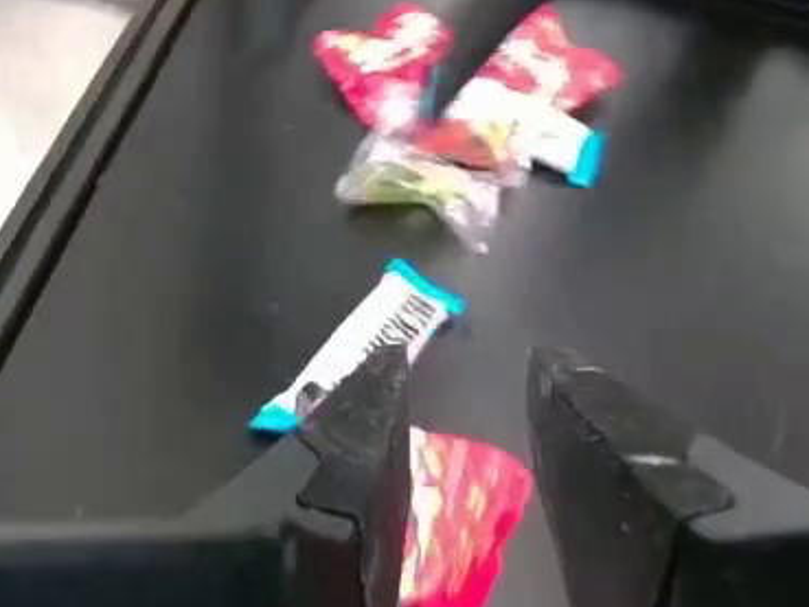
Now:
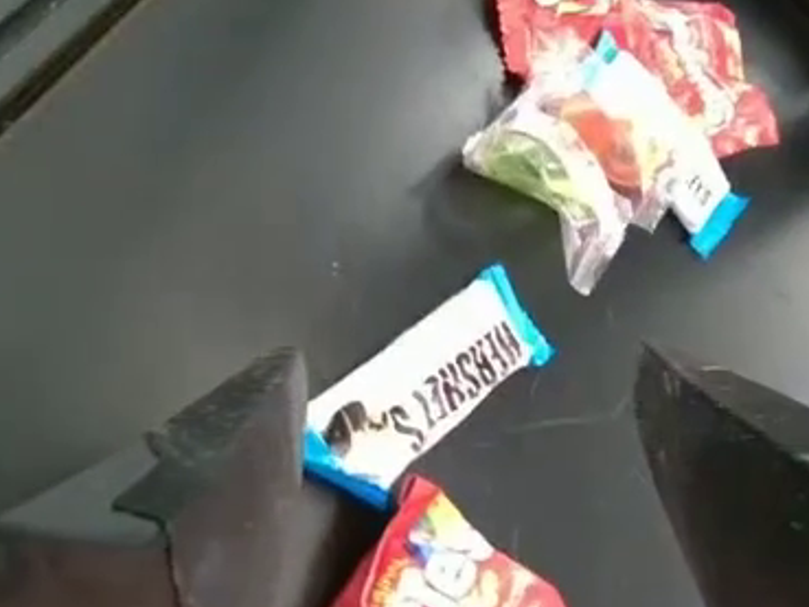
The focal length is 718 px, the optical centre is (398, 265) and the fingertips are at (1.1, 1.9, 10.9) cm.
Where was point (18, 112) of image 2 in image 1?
[36, 295]
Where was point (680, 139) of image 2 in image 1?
[521, 112]
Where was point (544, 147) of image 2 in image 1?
[396, 166]
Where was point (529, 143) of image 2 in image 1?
[382, 168]
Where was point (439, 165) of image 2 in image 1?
[338, 211]
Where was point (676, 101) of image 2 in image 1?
[512, 88]
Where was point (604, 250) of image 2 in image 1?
[484, 217]
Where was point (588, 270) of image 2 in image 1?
[477, 235]
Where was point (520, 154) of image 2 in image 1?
[378, 178]
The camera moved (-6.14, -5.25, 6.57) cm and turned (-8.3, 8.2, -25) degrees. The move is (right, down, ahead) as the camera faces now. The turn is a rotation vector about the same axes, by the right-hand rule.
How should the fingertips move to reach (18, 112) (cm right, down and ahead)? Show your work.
In image 1: (36, 295)
Lens distortion: small
With the camera's turn undone = (36, 295) rotated by (8.3, -8.2, 25) degrees = (-62, -6)
Parallax in y = -6 - 112 = -118 px
Pixels from centre = -6 - 265 = -271 px
Depth = (focal length * move down - pixels from centre * move ahead) / parallax = (718 * (-5.25) - (-271) * 6.57) / (-118) = (-3769.5 - (-1780.47)) / (-118) = -1989.03 / (-118) = 16.9 cm
Right of the camera = (x - centre x) * depth / focal length = (18 - 398) * 16.9 / 718 = -8.9 cm
Down from the camera = (y - centre y) * depth / focal length = (112 - 265) * 16.9 / 718 = -3.6 cm
From the fingertips = (right, down, depth) - fingertips = (-8.9, -3.6, 16.9) - (1.1, 1.9, 10.9) = (-10.0, -5.5, 6.0) cm
Between the fingers? no
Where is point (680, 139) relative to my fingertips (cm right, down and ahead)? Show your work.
In image 1: (521, 112)
Lens distortion: small
With the camera's turn undone = (521, 112) rotated by (8.3, -8.2, 25) degrees = (499, 53)
Parallax in x = 499 - 680 = -181 px
Pixels from centre = 499 - 398 = 101 px
Depth = (focal length * move right - pixels from centre * move ahead) / parallax = (718 * (-6.14) - 101 * 6.57) / (-181) = (-4408.52 - 663.57) / (-181) = -5072.09 / (-181) = 28.0 cm
Right of the camera = (x - centre x) * depth / focal length = (680 - 398) * 28.0 / 718 = 11.0 cm
Down from the camera = (y - centre y) * depth / focal length = (139 - 265) * 28.0 / 718 = -4.9 cm
From the fingertips = (right, down, depth) - fingertips = (11.0, -4.9, 28.0) - (1.1, 1.9, 10.9) = (9.9, -6.8, 17.1) cm
Between the fingers? no
